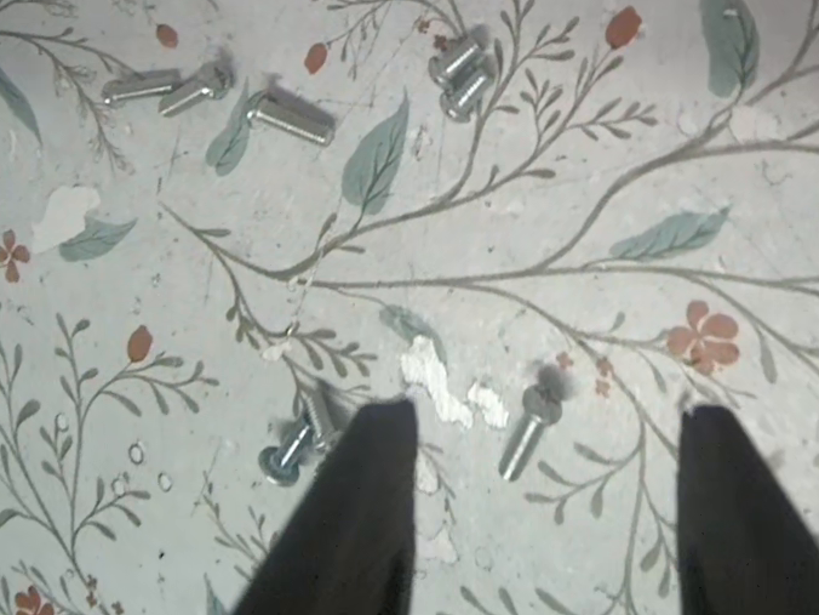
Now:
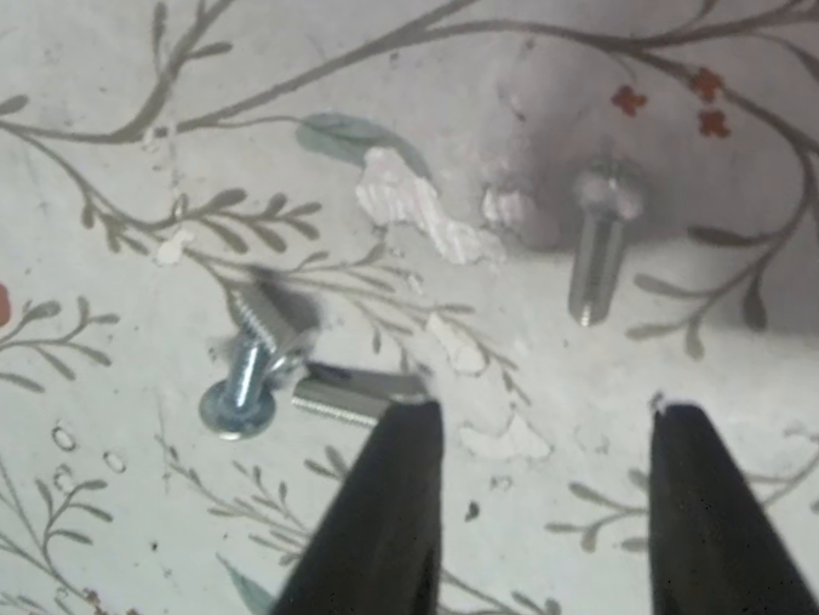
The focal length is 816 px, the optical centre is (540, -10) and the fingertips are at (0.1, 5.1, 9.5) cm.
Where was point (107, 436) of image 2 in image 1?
[168, 461]
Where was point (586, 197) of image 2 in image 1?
[528, 404]
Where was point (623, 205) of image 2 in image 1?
[545, 416]
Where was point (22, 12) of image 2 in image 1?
[251, 186]
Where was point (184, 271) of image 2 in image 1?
[277, 368]
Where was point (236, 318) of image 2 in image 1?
[299, 408]
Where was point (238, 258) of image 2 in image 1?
[313, 372]
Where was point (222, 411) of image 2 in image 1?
[265, 467]
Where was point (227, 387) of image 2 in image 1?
[276, 451]
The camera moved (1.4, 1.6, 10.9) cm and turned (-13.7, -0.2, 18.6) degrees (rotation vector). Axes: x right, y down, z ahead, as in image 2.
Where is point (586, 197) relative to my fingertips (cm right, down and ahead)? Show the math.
Match in image 1: (528, 404)
Lens distortion: small, but non-square pixels can throw off triangulation
Depth ≈ 11.2 cm
Right of the camera ≈ 0.6 cm
Down from the camera ≈ 2.6 cm
Offset = (right, down, depth) - fingertips = (0.6, 2.6, 11.2) - (0.1, 5.1, 9.5) = (0.5, -2.5, 1.7) cm
Between the fingers? no
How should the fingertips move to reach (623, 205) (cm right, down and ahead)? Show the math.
Match in image 1: (545, 416)
Lens distortion: small, but non-square pixels can throw off triangulation
Depth ≈ 11.1 cm
Right of the camera ≈ 1.1 cm
Down from the camera ≈ 2.7 cm
Offset = (right, down, depth) - fingertips = (1.1, 2.7, 11.1) - (0.1, 5.1, 9.5) = (1.0, -2.4, 1.6) cm
Between the fingers? no
